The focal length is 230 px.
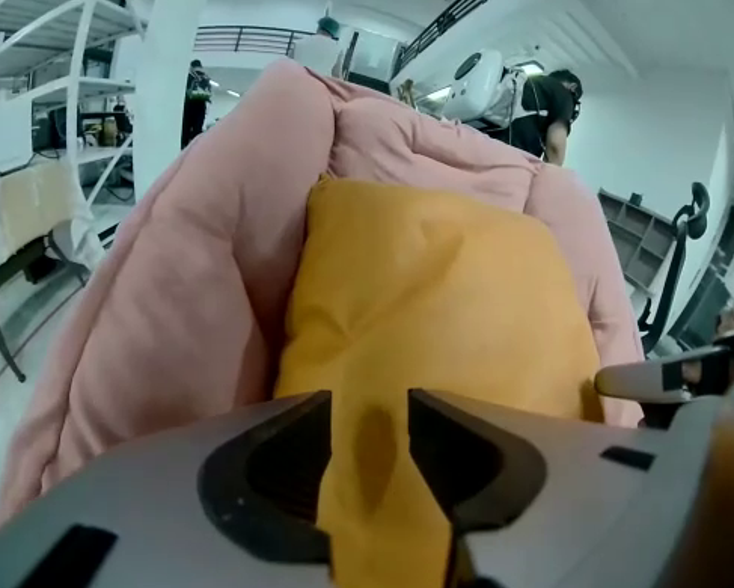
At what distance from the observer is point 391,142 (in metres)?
0.287

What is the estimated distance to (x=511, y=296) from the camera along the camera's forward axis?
18.2cm

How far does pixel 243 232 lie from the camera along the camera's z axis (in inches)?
7.58

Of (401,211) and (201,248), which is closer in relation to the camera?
(201,248)

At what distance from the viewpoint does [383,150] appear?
28.9 cm

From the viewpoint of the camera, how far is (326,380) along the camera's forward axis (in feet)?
0.547

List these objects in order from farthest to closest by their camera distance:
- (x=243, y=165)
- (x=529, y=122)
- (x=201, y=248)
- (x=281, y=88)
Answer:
(x=529, y=122) → (x=281, y=88) → (x=243, y=165) → (x=201, y=248)

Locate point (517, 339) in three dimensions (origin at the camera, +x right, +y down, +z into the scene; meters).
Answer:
(0.123, 0.039, 0.165)

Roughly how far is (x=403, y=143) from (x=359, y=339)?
286mm

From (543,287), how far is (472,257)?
9.1cm

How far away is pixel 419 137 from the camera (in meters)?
0.292

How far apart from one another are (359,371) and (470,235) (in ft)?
0.540

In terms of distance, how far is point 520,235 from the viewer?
0.233 metres

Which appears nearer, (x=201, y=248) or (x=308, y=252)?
(x=201, y=248)

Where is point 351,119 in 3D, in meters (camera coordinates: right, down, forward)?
(-0.022, -0.257, 0.283)

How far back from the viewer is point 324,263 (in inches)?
8.26

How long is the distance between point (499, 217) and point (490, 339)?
0.164 m

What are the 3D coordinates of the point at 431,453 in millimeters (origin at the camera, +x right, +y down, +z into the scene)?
(26, 64, 79)

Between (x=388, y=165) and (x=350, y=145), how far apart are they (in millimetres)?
64

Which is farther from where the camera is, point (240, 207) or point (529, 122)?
point (529, 122)

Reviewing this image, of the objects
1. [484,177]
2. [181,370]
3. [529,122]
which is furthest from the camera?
[529,122]

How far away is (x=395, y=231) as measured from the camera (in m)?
0.203

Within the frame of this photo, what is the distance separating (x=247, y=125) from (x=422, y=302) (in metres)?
0.250
